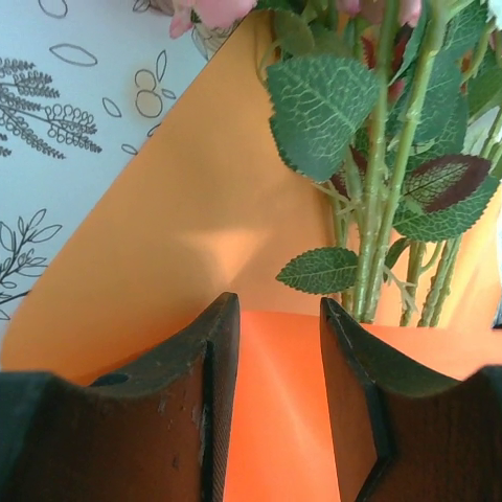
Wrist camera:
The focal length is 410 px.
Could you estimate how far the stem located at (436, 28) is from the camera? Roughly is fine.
about 11cm
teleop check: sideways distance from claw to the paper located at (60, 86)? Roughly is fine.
6cm left
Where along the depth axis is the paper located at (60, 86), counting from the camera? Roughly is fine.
about 10cm
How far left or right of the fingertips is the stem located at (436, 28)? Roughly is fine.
4cm right
